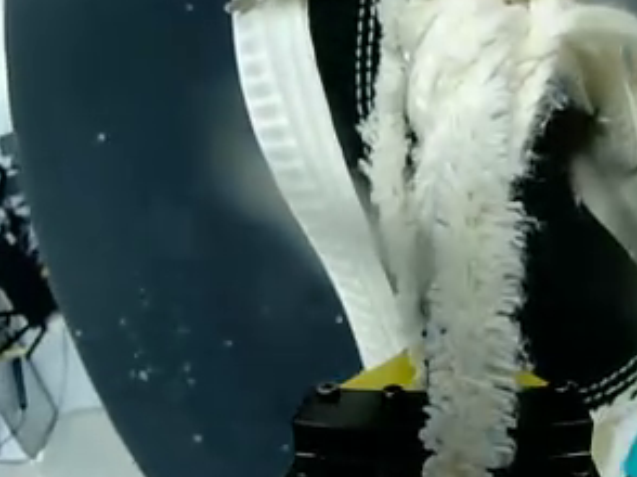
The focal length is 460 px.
> the depth at point [159, 363]? No need to be exact.
Approx. 33 cm
> Let me know whether point [115, 256] is farther from the camera than 20 cm.
Yep
> Tell me the distance from the viewpoint to point [224, 326]. No need to be exact.
Approx. 33 cm
> quick check: point [228, 22] or point [258, 475] closer to cam?
Point [228, 22]
